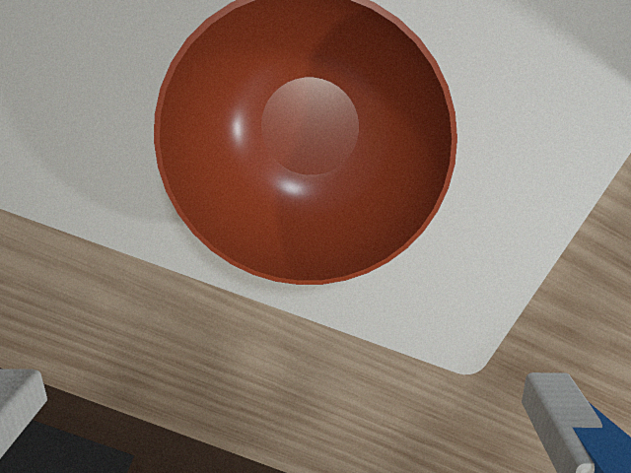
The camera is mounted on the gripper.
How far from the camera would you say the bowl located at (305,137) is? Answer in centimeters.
Around 32.0 centimetres.

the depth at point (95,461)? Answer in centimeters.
Around 144.1 centimetres.

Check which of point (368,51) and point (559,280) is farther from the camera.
Point (559,280).

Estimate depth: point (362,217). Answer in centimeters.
Around 31.7 centimetres.

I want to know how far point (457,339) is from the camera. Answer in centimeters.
Around 38.5 centimetres.

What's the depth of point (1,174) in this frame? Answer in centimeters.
Around 33.8 centimetres.

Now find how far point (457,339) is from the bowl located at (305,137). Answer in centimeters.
Around 19.7 centimetres.

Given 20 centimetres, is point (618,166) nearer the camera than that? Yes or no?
No.

